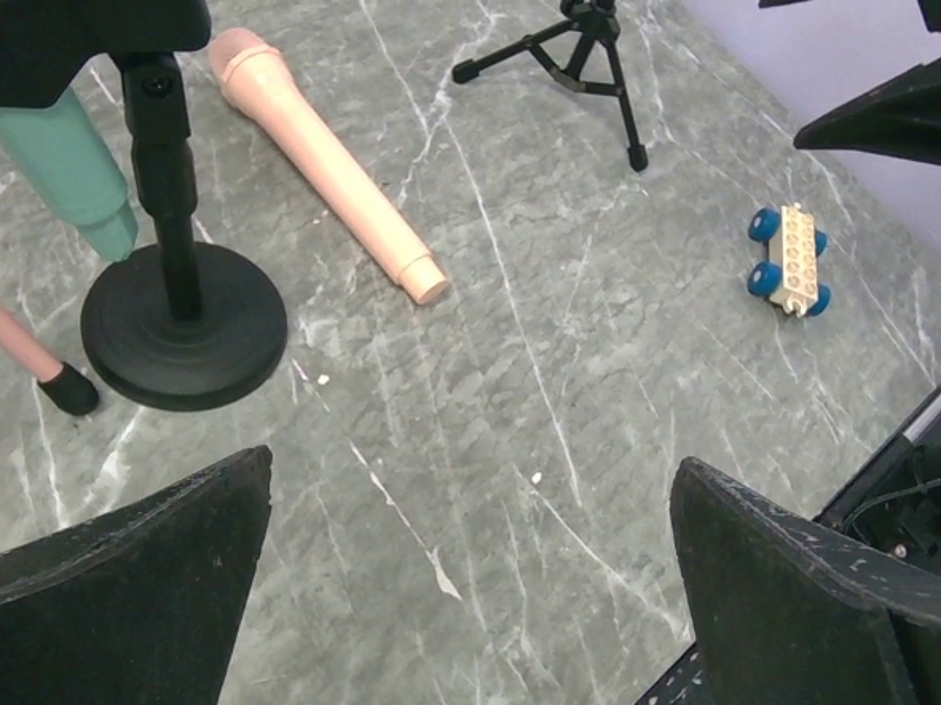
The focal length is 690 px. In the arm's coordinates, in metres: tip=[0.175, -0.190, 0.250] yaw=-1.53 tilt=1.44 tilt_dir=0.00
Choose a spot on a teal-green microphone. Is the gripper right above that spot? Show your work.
Teal-green microphone: pixel (50, 139)
Spot straight below the gripper: (333, 658)
Gap right in the picture ≈ -0.139 m
Gap up in the picture ≈ 0.138 m
Picture right, in the arm's axes = (cos(yaw), sin(yaw)) = (cos(-1.53), sin(-1.53)) = (0.041, -0.999)
Picture up, in the arm's axes = (-sin(yaw), cos(yaw)) = (0.999, 0.041)
Move = gap right × picture right + gap up × picture up = -0.139 × (0.041, -0.999) + 0.138 × (0.999, 0.041) = (0.132, 0.145) m
Goal = tip + move = (0.175, -0.190) + (0.132, 0.145) = (0.307, -0.045) m
Length of the move = √(0.132² + 0.145²) = 0.196 m
Lined up (within 0.02 m)? 0.196 ≥ 0.02, so no
